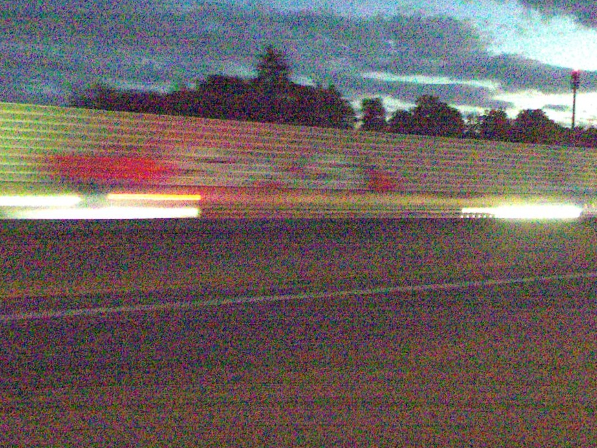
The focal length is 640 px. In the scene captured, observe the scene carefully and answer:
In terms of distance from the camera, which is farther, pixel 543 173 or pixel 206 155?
pixel 543 173

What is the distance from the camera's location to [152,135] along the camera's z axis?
93.5ft

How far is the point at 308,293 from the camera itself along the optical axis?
359 inches

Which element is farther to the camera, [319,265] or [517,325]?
[319,265]

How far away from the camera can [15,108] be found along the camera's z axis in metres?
25.9

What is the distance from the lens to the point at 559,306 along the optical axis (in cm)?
843

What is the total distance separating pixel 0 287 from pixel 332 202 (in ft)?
83.0

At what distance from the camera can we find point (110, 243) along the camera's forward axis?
355 inches

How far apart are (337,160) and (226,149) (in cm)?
611

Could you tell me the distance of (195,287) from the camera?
9.36 metres

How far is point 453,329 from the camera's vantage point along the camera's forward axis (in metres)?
6.88

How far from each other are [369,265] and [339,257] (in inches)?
22.5

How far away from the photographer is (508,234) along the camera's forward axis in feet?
41.3

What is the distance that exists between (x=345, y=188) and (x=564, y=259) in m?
20.7

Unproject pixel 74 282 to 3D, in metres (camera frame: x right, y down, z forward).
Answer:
(-2.95, 0.74, 8.66)

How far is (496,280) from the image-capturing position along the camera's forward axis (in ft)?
35.2

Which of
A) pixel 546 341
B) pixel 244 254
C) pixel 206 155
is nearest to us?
pixel 546 341

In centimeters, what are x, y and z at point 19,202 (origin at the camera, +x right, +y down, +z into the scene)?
(-1066, -81, 2501)

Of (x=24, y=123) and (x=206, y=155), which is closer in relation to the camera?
(x=24, y=123)

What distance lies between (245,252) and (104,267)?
210 centimetres

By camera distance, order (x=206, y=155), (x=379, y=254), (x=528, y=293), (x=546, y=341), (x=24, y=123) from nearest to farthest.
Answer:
(x=546, y=341) → (x=528, y=293) → (x=379, y=254) → (x=24, y=123) → (x=206, y=155)

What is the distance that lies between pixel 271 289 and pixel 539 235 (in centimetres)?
643

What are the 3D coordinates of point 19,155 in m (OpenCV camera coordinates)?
(-11.15, -2.68, 26.10)
